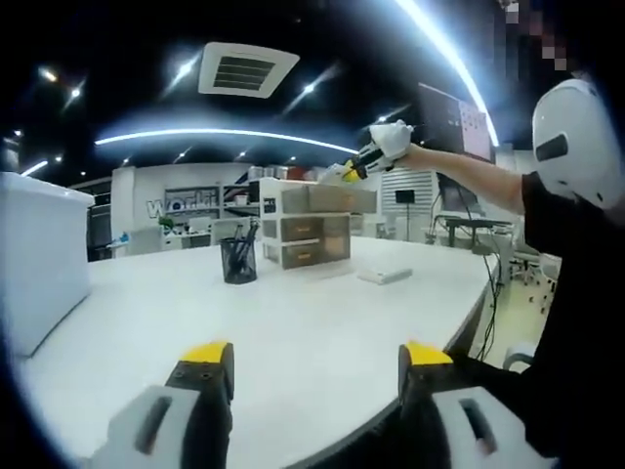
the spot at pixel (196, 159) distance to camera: 4.3 m
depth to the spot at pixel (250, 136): 3.9 m
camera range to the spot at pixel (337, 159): 5.7 m
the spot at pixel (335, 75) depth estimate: 2.0 m
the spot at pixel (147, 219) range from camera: 3.8 m
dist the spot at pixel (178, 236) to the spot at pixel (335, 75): 3.0 m
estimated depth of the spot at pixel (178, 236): 2.3 m
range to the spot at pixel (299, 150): 5.0 m
